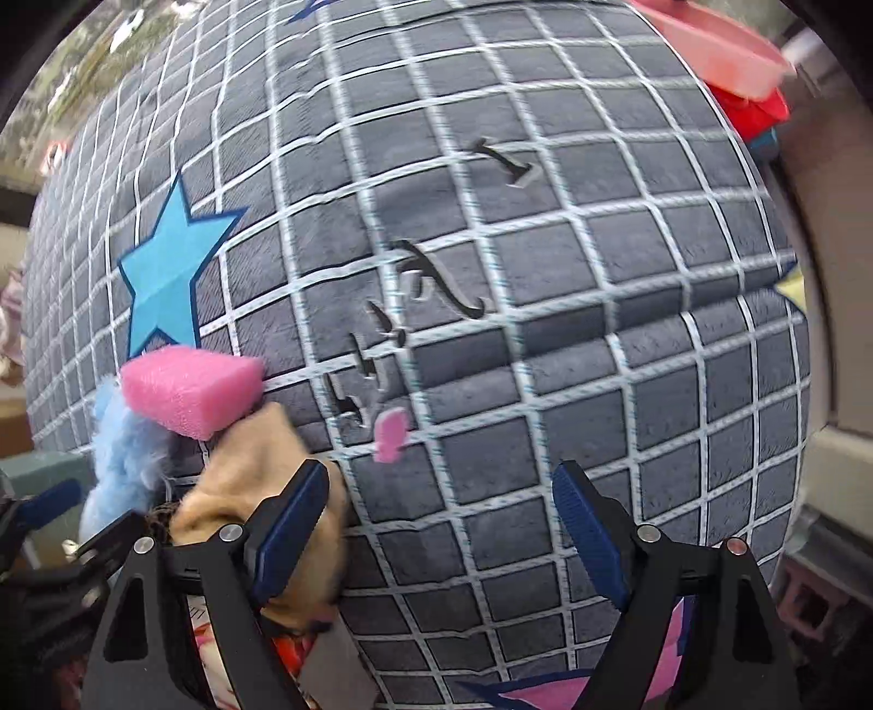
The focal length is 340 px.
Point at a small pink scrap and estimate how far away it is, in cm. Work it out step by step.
Position in the image: (392, 425)
Edges: (374, 435), (407, 435)
Apparent size = 407 - 374 = 33 px
Physical size: about 1.4 cm
Distance from the camera = focal length * physical size / apparent size = 340 * 1.4 / 33 = 14.4 cm
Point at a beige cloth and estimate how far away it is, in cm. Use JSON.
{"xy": [259, 454], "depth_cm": 12.8}
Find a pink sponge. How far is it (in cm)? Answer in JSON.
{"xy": [210, 390], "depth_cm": 12.0}
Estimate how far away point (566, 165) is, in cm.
12.4
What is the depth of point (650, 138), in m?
0.115
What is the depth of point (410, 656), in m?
0.150
